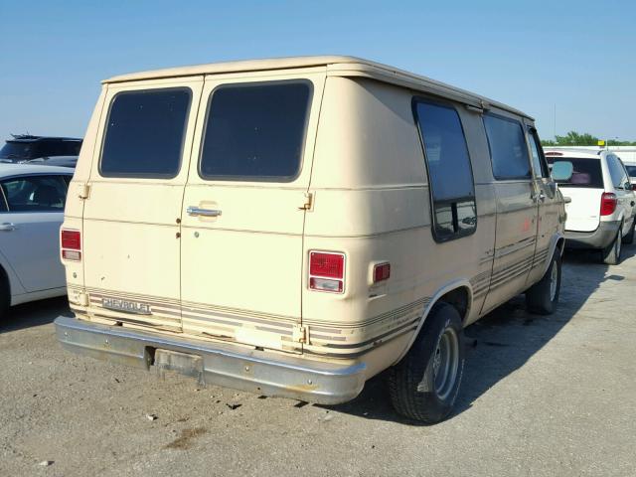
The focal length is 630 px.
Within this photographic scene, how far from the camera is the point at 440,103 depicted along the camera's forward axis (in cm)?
432

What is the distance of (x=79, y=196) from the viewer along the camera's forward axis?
414 centimetres

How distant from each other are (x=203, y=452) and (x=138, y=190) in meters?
1.65

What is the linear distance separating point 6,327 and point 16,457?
2.96 meters

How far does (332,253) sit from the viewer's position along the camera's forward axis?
3275 millimetres

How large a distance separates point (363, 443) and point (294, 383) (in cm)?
88

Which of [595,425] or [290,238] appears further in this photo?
[595,425]

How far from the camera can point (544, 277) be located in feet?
22.8

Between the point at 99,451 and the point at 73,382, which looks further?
the point at 73,382

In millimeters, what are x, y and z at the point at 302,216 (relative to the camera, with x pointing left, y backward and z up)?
(82, -3354, 119)

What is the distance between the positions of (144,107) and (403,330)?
2.18 m

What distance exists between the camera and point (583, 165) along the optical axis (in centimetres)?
1009

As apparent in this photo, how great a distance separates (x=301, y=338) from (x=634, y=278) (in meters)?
7.97

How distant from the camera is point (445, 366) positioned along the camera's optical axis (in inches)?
175

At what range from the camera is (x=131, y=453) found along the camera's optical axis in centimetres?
376

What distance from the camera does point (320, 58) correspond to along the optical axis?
11.4ft

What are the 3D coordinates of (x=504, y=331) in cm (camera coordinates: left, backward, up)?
(-195, -659, -97)

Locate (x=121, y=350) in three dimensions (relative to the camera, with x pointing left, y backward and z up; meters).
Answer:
(1.21, -3.88, -0.69)

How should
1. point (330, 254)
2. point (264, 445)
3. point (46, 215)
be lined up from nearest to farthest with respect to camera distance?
point (330, 254) → point (264, 445) → point (46, 215)

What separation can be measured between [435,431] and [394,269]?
51.5 inches

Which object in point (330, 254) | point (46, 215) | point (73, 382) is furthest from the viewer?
point (46, 215)

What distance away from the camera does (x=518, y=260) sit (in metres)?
5.69
